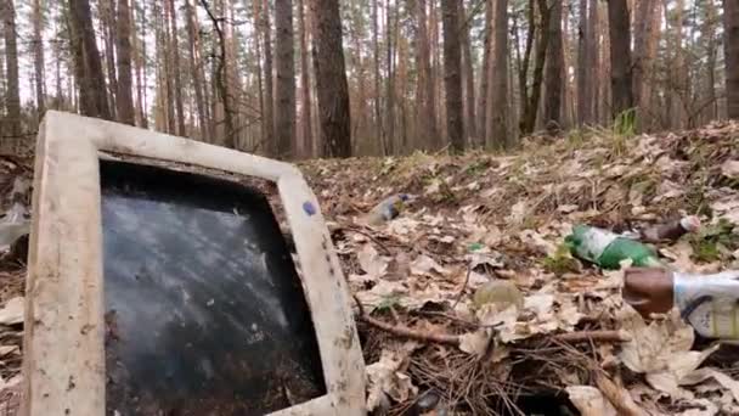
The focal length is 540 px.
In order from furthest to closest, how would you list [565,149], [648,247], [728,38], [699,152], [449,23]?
[449,23] → [728,38] → [565,149] → [699,152] → [648,247]

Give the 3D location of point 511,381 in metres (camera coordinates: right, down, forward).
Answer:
(0.29, 0.36, 1.11)

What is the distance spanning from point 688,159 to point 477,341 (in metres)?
1.86

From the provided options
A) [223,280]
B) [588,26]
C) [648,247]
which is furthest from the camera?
[588,26]

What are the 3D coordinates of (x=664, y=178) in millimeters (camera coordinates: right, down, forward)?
(1292, -131, 2350)

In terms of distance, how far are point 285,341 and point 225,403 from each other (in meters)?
0.17

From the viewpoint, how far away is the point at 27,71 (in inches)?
928

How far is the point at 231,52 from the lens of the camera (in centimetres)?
2183

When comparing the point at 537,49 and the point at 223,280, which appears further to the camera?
the point at 537,49

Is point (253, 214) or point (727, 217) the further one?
point (727, 217)

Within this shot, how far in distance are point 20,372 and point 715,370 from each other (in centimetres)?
150

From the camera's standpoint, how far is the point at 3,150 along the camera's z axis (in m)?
3.31

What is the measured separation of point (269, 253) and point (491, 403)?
1.78 ft

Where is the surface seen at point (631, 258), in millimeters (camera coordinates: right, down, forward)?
(832, 160, 1703)

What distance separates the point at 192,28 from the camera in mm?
14219

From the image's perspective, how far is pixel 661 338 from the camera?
111cm

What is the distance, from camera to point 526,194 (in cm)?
275

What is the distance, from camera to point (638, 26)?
13562 mm

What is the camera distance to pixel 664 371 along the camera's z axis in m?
1.07

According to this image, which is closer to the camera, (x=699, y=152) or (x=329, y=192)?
(x=699, y=152)

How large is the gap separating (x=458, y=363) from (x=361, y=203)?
2281mm

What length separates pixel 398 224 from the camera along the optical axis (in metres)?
2.51

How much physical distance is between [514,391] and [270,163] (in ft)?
2.30
